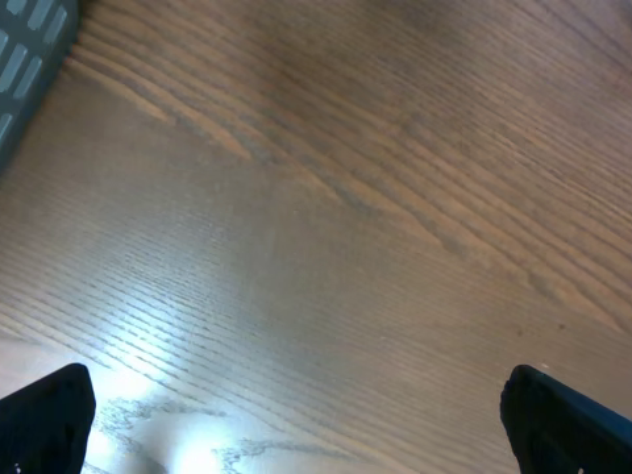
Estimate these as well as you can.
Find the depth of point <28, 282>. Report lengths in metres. 0.292 metres.
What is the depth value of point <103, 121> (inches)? 11.5 inches.
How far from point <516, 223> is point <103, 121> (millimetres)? 322 millimetres.
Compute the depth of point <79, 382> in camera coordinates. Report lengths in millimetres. 88 millimetres.
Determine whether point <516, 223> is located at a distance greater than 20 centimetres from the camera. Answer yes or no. Yes.
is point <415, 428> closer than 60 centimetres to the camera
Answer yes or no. Yes.
